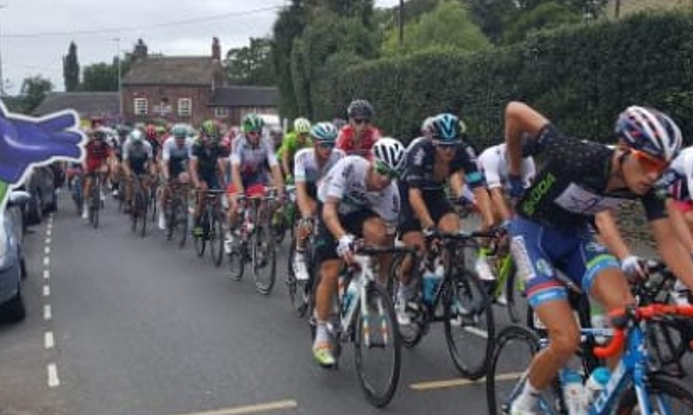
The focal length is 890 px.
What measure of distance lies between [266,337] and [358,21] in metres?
29.5

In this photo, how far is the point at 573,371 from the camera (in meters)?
4.45

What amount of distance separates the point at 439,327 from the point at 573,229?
378 centimetres

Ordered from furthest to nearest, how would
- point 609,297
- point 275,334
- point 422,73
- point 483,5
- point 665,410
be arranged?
1. point 483,5
2. point 422,73
3. point 275,334
4. point 609,297
5. point 665,410

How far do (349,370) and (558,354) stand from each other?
3.07 meters

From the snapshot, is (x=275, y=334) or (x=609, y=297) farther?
(x=275, y=334)

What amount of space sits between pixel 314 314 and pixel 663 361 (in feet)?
8.85

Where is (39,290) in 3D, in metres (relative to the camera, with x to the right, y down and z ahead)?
(-3.77, 1.02, 10.95)

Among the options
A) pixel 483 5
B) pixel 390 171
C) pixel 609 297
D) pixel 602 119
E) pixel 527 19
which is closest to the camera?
pixel 609 297

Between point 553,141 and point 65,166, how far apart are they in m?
23.0

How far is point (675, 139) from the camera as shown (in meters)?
4.09

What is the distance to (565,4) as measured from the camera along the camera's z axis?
62093mm

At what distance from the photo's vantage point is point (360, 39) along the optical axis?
35.2m

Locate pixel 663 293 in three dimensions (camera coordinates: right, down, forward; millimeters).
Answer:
(2503, 684, 7042)

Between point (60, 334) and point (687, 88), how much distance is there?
9307 millimetres

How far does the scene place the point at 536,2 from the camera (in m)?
64.3

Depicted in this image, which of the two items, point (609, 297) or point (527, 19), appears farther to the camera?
point (527, 19)

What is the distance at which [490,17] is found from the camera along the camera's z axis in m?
76.1

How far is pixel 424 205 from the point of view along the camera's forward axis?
752cm

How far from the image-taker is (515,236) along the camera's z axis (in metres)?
4.92

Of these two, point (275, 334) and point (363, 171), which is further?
point (275, 334)

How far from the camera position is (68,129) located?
4.60 metres

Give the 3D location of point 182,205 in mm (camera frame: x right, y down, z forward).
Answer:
(-2845, -25, 15488)
